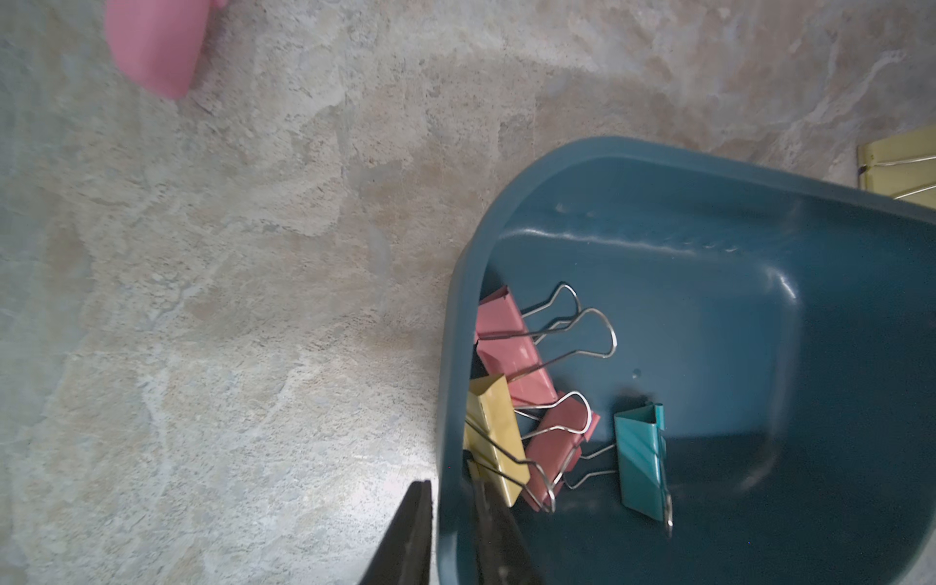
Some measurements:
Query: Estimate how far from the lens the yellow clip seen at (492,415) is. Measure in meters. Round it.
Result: 0.13 meters
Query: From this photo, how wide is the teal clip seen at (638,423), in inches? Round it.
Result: 1 inch
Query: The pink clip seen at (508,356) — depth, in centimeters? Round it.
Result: 14 centimeters
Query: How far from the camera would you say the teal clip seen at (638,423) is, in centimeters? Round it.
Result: 17 centimeters
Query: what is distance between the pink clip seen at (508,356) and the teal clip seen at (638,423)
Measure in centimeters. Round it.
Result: 8 centimeters
